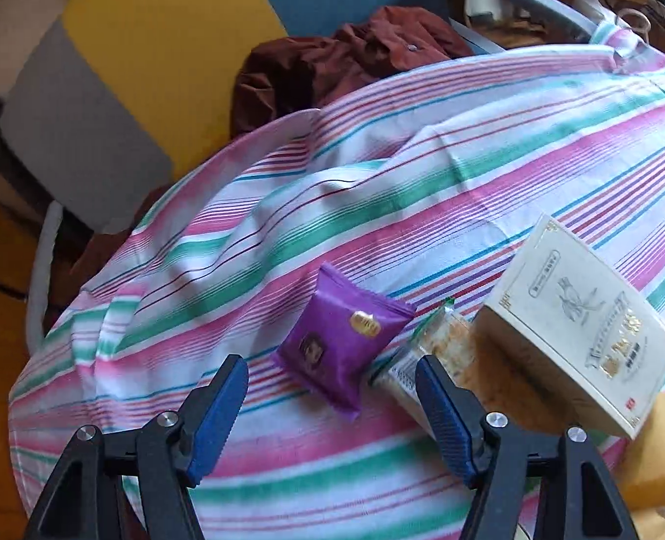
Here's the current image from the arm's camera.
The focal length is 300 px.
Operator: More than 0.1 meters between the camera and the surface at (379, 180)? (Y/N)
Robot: Y.
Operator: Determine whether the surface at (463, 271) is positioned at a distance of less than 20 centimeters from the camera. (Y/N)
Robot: Y.
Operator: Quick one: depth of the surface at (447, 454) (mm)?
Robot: 74 millimeters.
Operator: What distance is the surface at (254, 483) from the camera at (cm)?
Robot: 14.5 centimeters.
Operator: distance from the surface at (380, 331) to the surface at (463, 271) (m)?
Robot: 0.061 meters.
